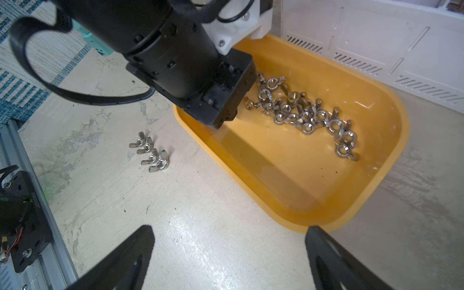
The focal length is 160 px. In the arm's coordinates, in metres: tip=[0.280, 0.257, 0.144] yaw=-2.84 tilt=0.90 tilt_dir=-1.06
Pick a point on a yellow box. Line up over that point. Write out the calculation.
Yellow box: at (310, 187)
Spot straight below the gripper: (255, 227)
Error right in the image ≈ 0.073 m
Error up in the image ≈ 0.045 m
Image right, in the arm's axes = (cos(yaw), sin(yaw)) = (cos(-2.84), sin(-2.84)) = (-0.955, -0.297)
Image up, in the arm's axes = (-sin(yaw), cos(yaw)) = (0.297, -0.955)
Move = error right × image right + error up × image up = 0.073 × (-0.955, -0.297) + 0.045 × (0.297, -0.955) = (-0.056, -0.065) m
Target = tip + move = (0.280, 0.257) + (-0.056, -0.065) = (0.224, 0.192) m
Distance to move = √((-0.056)² + (-0.065)²) = 0.086 m
Lined up before moving (within 0.02 m)? 0.086 ≥ 0.02, so no
